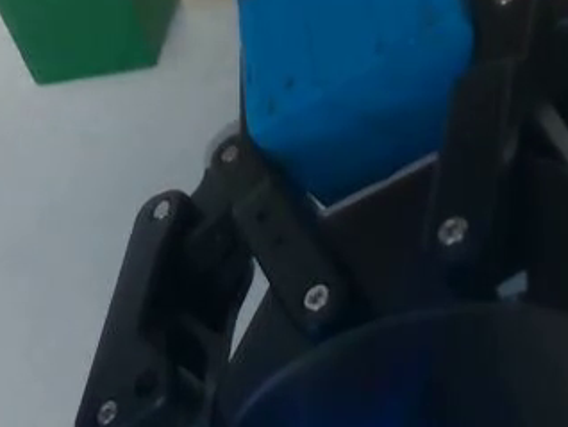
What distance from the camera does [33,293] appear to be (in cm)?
56.8

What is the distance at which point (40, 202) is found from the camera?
1.704 feet

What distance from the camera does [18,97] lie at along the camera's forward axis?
0.474 meters

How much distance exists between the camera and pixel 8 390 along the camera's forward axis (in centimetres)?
63.1

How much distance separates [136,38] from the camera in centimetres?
38.0

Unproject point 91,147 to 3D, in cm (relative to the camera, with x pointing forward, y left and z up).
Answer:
(49.0, 8.7, 3.0)

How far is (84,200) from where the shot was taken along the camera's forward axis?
51.4cm

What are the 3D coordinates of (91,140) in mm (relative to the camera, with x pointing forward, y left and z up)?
(487, 87, 33)

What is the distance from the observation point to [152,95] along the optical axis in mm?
464

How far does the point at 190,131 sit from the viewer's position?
1.562 feet

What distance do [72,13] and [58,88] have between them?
0.320ft

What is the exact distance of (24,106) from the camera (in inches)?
18.79

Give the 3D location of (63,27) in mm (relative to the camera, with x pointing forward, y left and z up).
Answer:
(380, 78, 66)
